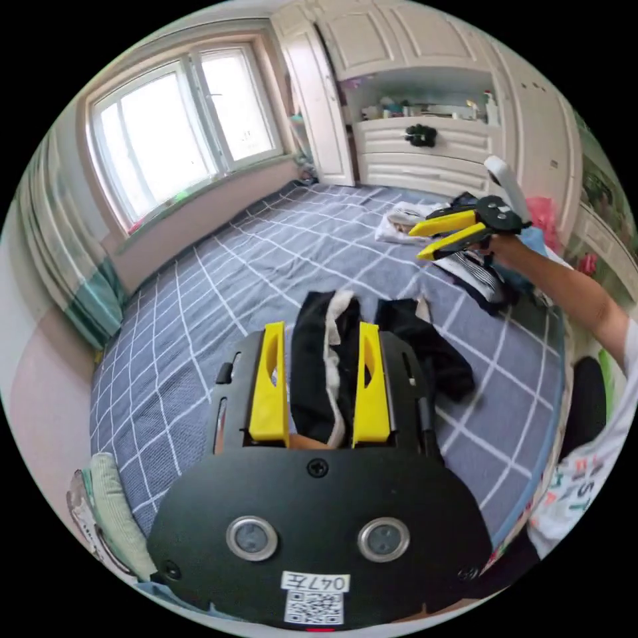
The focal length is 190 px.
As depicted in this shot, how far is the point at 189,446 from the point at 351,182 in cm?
184.9

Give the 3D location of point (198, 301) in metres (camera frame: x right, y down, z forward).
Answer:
(-0.581, -0.104, 0.773)

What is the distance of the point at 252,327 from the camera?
1.862 feet

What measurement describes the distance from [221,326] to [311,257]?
1.551 feet

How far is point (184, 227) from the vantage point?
3.841 ft

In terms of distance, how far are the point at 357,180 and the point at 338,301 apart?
134.7 cm

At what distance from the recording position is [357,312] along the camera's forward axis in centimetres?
55.0

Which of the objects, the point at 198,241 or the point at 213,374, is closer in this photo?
the point at 213,374

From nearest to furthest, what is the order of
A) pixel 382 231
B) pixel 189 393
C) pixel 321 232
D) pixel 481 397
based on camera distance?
pixel 481 397 → pixel 189 393 → pixel 382 231 → pixel 321 232

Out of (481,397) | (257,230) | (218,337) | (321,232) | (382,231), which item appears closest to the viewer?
(481,397)

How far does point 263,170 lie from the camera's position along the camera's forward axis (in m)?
1.342

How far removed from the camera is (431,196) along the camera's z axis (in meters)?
0.950

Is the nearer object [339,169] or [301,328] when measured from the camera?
[301,328]

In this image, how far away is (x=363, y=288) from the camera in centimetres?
61.3

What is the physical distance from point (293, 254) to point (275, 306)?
0.338 meters

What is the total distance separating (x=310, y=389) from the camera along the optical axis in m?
0.404

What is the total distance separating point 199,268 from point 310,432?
116.3 cm

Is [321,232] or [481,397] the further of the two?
[321,232]

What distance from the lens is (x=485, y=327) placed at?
421mm

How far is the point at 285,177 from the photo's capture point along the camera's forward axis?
1.507 m

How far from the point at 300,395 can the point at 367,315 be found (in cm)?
29.9

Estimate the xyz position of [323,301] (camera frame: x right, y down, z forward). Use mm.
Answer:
(10, -69, 586)

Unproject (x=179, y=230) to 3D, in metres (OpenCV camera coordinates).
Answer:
(-1.157, -0.755, 1.158)
